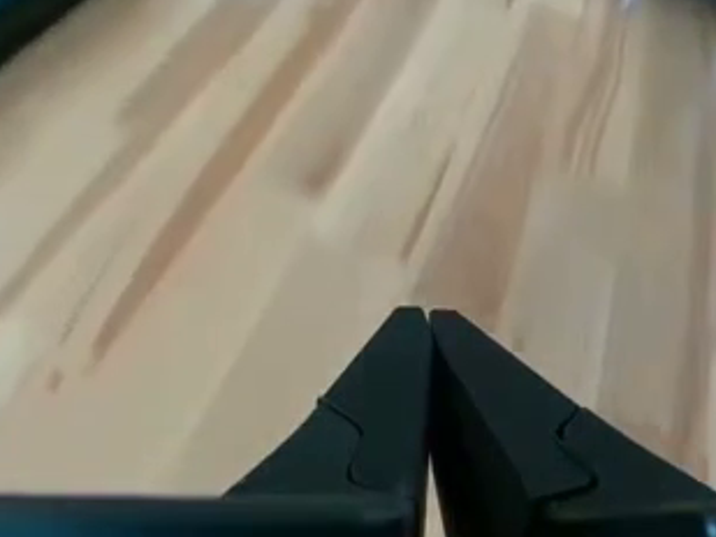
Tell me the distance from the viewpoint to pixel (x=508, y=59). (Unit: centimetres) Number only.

45.3

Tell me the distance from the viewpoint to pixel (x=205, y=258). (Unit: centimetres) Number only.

32.0

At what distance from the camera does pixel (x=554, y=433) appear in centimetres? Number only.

6.9

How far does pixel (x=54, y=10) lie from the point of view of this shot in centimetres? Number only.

41.6

